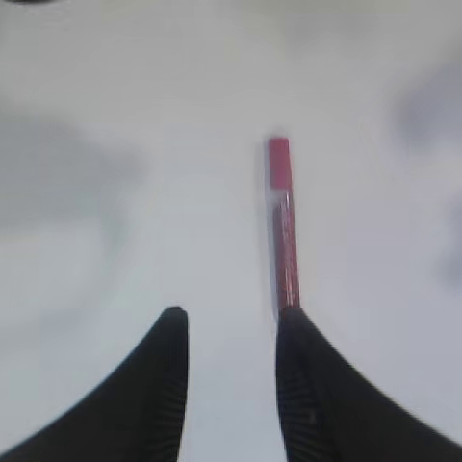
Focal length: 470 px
**Question:** Which way, and how far, should the hand shift sideways to be centered on the glue at (283, 226)? Answer in cm. Reply in plain English.
**Answer:** Approximately 3.3 cm to the right.

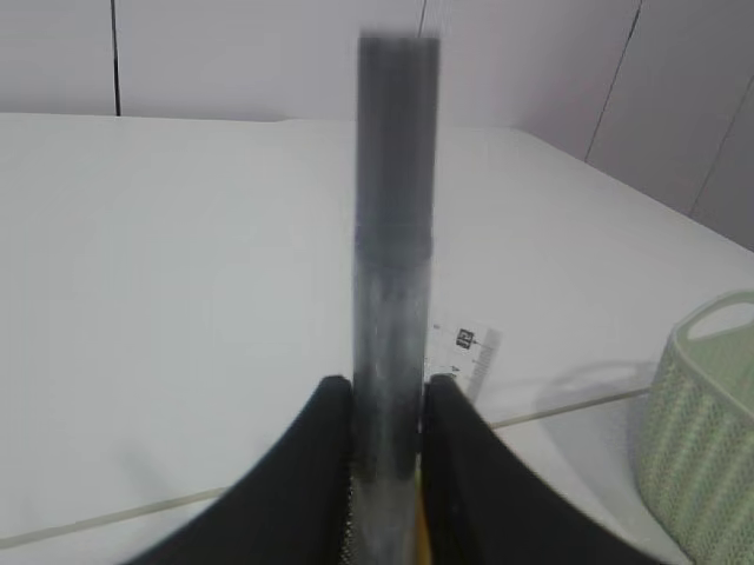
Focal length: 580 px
**Question:** Which way, and how far, should the hand shift sideways to be centered on the ruler at (461, 359)? Answer in cm. Reply in plain English.
**Answer:** Approximately 2.1 cm to the right.

